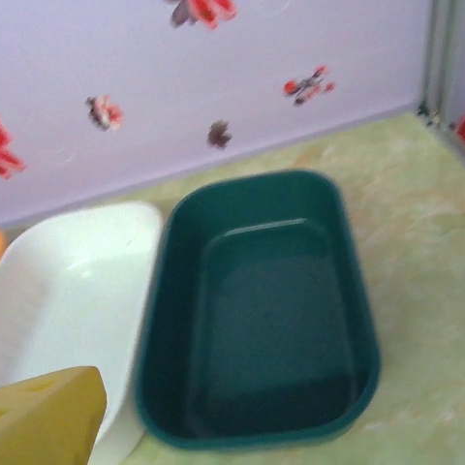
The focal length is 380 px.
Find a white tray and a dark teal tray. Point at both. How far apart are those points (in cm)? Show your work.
White tray: pixel (60, 304), depth ≈ 39.0 cm
Dark teal tray: pixel (260, 356), depth ≈ 31.5 cm
Offset across the image ≈ 21.5 cm
Depth offset = 39.0 − 31.5 = 7.5 cm
Straight-line distance = √(offset across the image² + depth offset²) = √(21.5² + 7.5²) = 22.8 cm
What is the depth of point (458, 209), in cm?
38.9
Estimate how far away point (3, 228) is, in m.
0.525
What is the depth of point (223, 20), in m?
0.432
